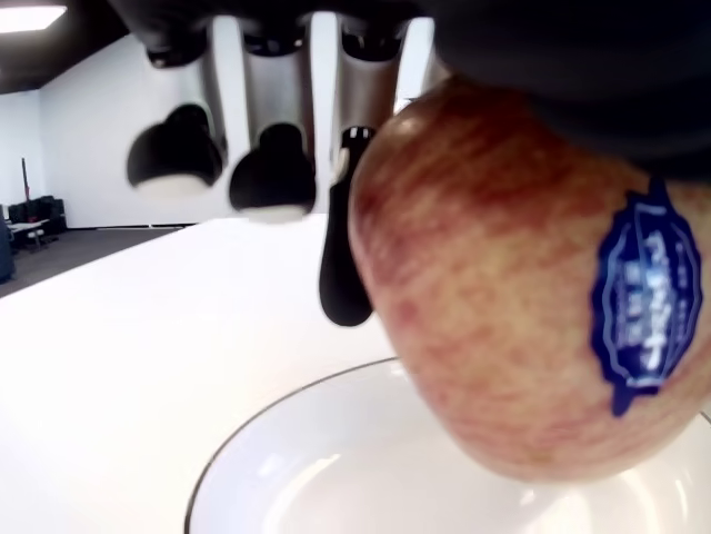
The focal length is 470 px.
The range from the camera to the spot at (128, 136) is three hundred seventy-two centimetres.
